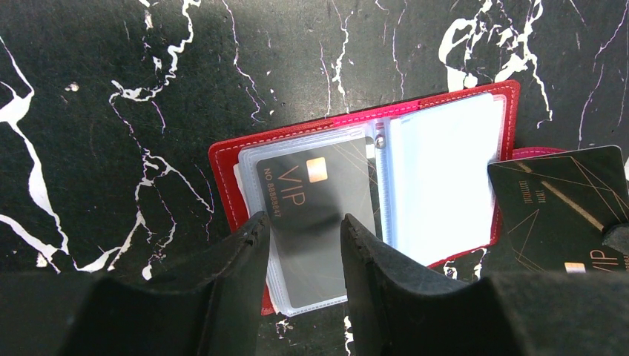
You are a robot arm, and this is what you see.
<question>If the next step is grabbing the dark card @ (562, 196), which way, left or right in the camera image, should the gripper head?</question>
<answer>right</answer>
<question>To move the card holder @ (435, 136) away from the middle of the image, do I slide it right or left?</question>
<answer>right</answer>
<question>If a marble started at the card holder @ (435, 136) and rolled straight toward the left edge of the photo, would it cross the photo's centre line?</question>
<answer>yes</answer>
